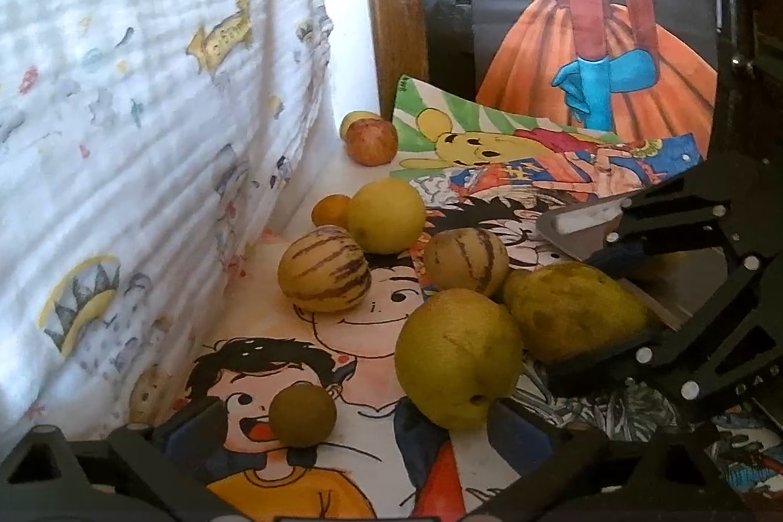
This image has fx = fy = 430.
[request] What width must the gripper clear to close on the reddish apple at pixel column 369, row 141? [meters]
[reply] 0.065
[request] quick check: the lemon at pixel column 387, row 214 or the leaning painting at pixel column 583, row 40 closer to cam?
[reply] lemon
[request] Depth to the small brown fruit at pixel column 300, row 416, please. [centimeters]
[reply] 16.7
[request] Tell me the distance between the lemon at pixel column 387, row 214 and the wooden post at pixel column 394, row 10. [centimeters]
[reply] 40.6
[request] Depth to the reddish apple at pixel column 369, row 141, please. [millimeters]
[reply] 490
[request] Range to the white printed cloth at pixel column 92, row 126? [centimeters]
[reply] 10.1
